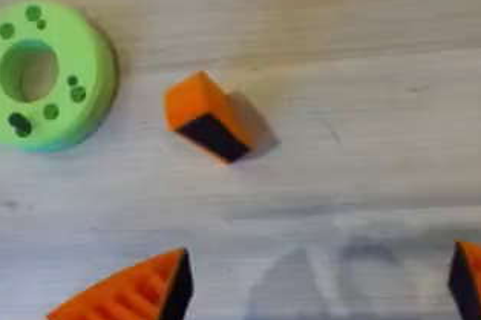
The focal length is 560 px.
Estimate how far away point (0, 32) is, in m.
0.331
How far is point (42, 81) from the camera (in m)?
0.342
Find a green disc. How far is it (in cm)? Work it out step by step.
Position in the image: (46, 123)
Endpoints: (13, 146), (64, 6)
Span in pixels = √((64 - 13)² + (146 - 6)²) = 149 px
Actual span ≈ 8.7 cm
Depth = focal length × actual span / span in pixels = 560 × 8.7 / 149 = 32.7 cm
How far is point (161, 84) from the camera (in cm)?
33.6
